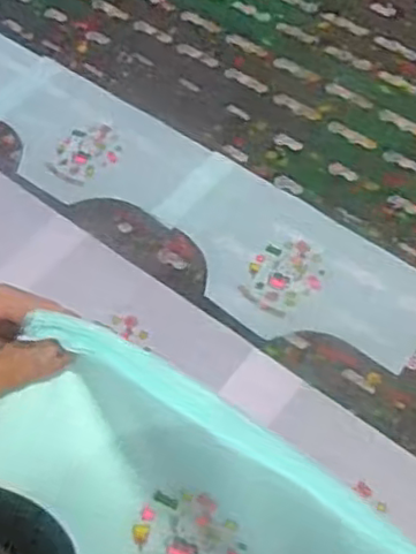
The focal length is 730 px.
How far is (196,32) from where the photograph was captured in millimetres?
966

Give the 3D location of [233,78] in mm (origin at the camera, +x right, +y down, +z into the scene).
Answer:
(32, -245, 903)

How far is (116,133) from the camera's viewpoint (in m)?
0.869

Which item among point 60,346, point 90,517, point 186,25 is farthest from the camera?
point 186,25

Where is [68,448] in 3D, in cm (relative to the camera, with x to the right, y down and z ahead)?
(-8.7, 10.8, 45.5)

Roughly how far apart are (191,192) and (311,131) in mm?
164

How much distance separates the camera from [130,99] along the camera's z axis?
0.894m

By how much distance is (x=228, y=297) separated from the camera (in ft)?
2.394

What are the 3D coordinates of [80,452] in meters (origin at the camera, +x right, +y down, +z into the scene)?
(-0.080, 0.110, 0.457)

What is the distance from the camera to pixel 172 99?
0.889 meters

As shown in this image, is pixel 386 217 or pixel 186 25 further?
pixel 186 25

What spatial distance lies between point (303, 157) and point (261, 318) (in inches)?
8.41

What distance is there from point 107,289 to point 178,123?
240mm

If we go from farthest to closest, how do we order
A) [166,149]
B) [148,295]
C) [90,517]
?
[166,149] > [148,295] > [90,517]

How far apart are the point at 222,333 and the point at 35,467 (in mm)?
287

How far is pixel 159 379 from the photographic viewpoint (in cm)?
44.0

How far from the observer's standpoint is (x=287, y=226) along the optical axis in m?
0.773

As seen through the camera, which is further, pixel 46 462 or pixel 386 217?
pixel 386 217

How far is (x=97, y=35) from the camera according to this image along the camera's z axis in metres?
0.966

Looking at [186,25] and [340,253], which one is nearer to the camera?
[340,253]

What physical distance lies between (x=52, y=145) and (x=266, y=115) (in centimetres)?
25.5

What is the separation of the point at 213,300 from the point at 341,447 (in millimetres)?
194

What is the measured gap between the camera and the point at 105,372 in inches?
16.84
